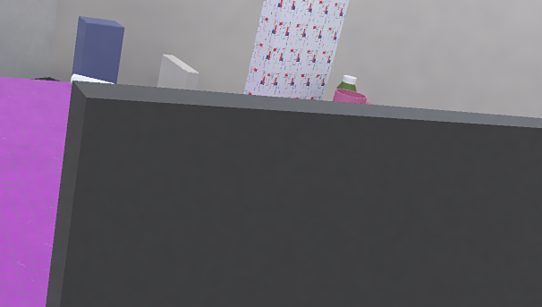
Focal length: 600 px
Q1. Range to pixel (x=302, y=46)? Use m. Answer in JSON.
A1. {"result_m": 1.28}

Q2. What is the distance between pixel (x=300, y=79) and the box at pixel (x=296, y=38), measured point to point? Use m. Answer in JSON.
A2. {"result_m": 0.10}

Q3. I want to know how far pixel (x=348, y=98) is from the camera. Use m. Answer in JSON.
A3. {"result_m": 1.24}

Q4. Estimate how far from the lens the box at pixel (x=296, y=38) is. Use m. Answer in JSON.
A4. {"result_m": 1.25}

Q5. What's the distance from my viewpoint to pixel (x=322, y=48)? Use m. Answer in JSON.
A5. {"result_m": 1.33}

